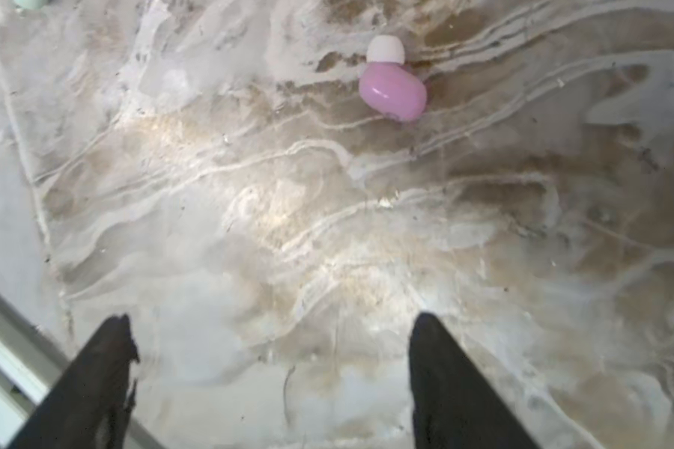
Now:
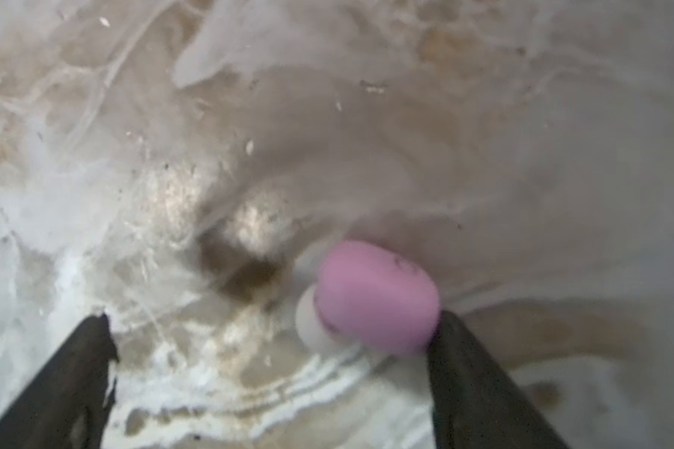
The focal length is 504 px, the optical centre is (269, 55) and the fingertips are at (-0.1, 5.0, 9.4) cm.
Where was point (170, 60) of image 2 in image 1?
out of view
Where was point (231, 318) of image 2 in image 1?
out of view
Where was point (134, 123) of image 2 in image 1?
out of view
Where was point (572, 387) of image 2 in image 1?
[656, 69]
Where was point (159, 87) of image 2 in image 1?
out of view
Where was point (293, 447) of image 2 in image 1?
[446, 92]
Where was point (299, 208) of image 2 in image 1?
out of view
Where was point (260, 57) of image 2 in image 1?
out of view
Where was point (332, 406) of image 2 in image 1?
[486, 65]
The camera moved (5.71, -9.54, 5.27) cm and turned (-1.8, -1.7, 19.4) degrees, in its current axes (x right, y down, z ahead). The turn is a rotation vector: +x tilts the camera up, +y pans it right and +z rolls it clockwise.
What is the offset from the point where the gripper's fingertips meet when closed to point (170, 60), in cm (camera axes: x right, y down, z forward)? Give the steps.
In image 1: out of view, so can't triangulate
Depth by eye ≈ 10.6 cm
Right of the camera = (x - centre x) × depth / focal length = (170 - 269) × 10.6 / 504 = -2.1 cm
Down from the camera = (y - centre y) × depth / focal length = (60 - 55) × 10.6 / 504 = 0.1 cm
From the fingertips = (right, down, depth) - fingertips = (-2.1, 0.1, 10.6) - (-0.1, 5.0, 9.4) = (-2.0, -4.9, 1.2) cm
Between the fingers? no
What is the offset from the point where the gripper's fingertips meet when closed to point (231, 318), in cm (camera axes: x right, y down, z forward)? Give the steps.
In image 1: out of view, so can't triangulate
Depth by eye ≈ 11.0 cm
Right of the camera ≈ -0.8 cm
Down from the camera ≈ 5.4 cm
From the fingertips = (right, down, depth) - fingertips = (-0.8, 5.4, 11.0) - (-0.1, 5.0, 9.4) = (-0.7, 0.4, 1.6) cm
Between the fingers? maybe
